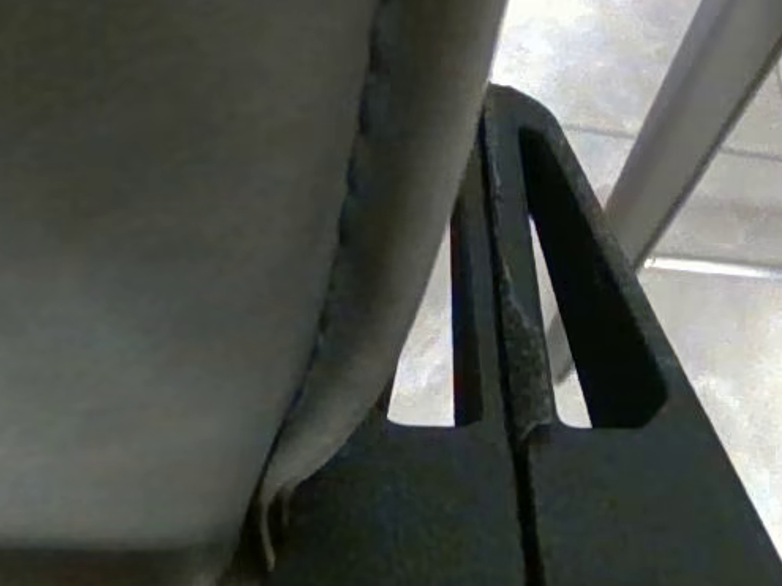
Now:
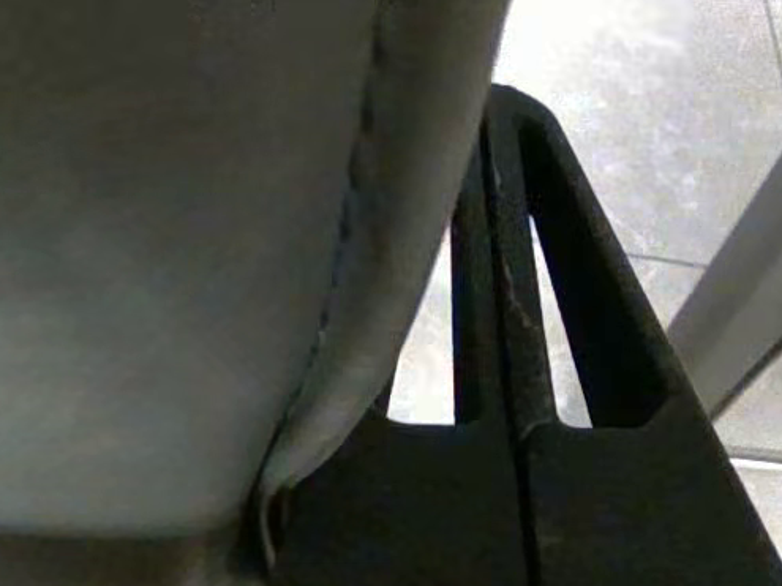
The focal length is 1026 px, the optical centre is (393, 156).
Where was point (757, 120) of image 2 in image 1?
hidden
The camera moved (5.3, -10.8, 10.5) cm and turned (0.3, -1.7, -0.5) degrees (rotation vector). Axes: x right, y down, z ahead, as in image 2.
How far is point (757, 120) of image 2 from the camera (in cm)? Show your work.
In image 1: hidden, so can't triangulate
Estimated depth: about 110.1 cm
